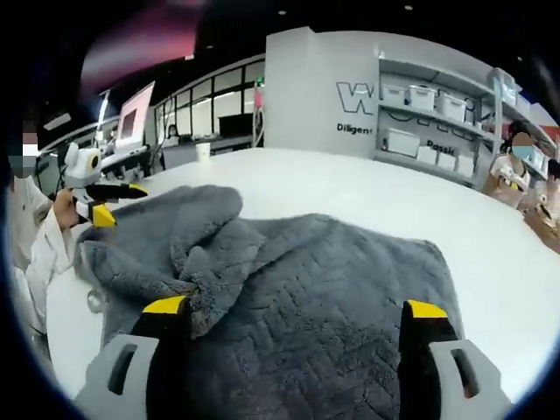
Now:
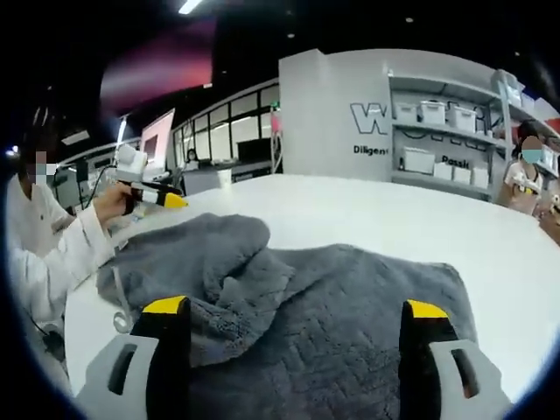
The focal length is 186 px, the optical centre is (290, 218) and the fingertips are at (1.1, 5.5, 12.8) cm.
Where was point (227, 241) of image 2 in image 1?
[198, 210]
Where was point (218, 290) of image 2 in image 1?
[183, 260]
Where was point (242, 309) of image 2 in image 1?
[207, 281]
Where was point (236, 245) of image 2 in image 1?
[206, 213]
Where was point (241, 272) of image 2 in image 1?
[210, 241]
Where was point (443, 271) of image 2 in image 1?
[425, 249]
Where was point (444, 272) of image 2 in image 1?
[427, 250]
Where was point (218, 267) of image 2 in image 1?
[185, 235]
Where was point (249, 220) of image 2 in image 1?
[222, 190]
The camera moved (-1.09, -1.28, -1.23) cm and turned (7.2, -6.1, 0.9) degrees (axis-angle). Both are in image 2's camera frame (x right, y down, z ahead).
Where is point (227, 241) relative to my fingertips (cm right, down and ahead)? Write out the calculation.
Same point in image 1: (198, 210)
Lens distortion: small
Without the rotation = (198, 210) rotated by (-7.2, 6.1, -0.9) degrees = (221, 235)
Disparity in x = 221 − 227 = -6 px, too small to triangulate
Depth ≈ 28.8 cm
Right of the camera ≈ -10.1 cm
Down from the camera ≈ 3.7 cm
Offset = (right, down, depth) − fingertips = (-10.1, 3.7, 28.8) − (1.1, 5.5, 12.8) = (-11.2, -1.8, 16.0) cm
Between the fingers? no
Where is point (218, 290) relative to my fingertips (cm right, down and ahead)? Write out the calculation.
Same point in image 1: (183, 260)
Lens distortion: too large to triangulate
Depth ≈ 19.8 cm
Right of the camera ≈ -8.6 cm
Down from the camera ≈ 8.7 cm
Offset = (right, down, depth) − fingertips = (-8.6, 8.7, 19.8) − (1.1, 5.5, 12.8) = (-9.7, 3.2, 7.0) cm
Between the fingers? no
